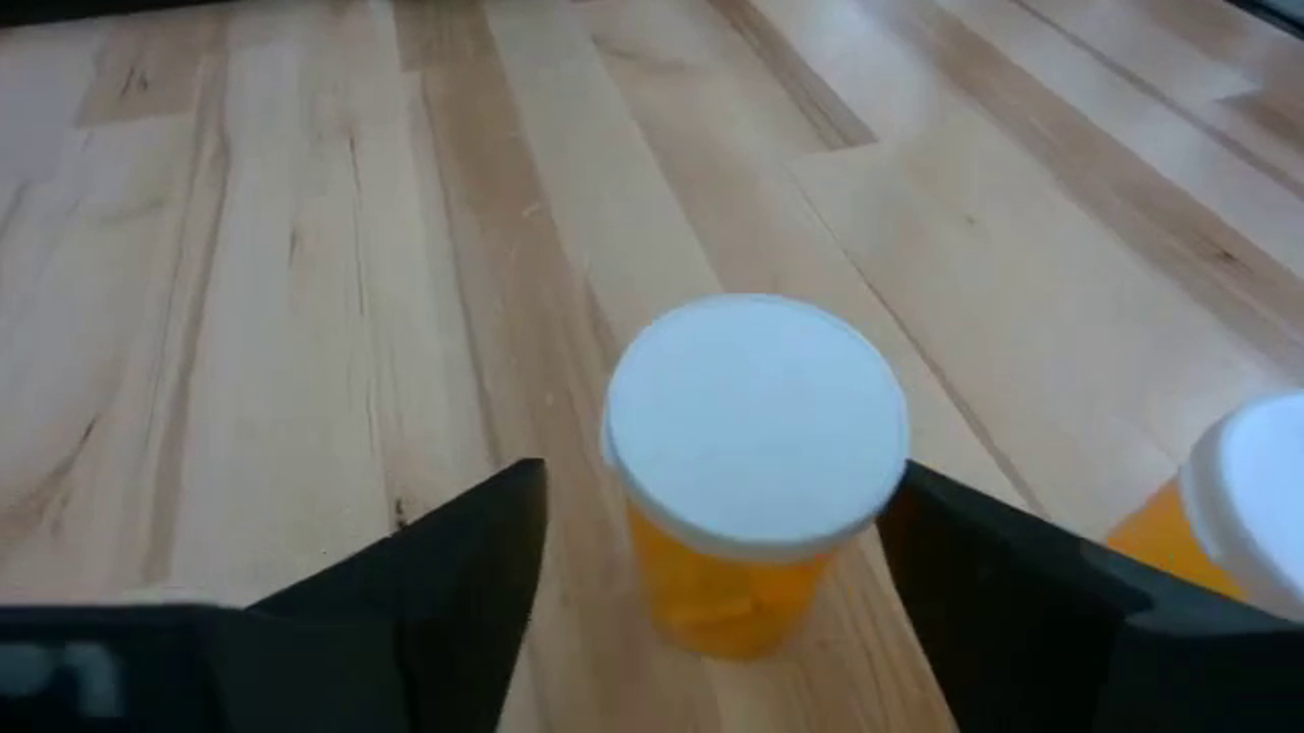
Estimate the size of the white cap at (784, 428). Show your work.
True size ≈ 4.3 cm
Edge pixels: (604, 428), (907, 428)
Size in the image = 907 − 604 = 303 px
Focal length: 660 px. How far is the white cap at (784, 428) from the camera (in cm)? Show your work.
Distance = focal length × true size / size in the image = 660 × 4.3 / 303 = 9.4 cm
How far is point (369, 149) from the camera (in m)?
0.251
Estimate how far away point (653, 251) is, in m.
0.215
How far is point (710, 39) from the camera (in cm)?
30.5
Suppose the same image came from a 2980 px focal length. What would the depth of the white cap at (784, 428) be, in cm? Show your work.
Distance = focal length × true size / size in the image = 2980 × 4.3 / 303 = 42.3 cm
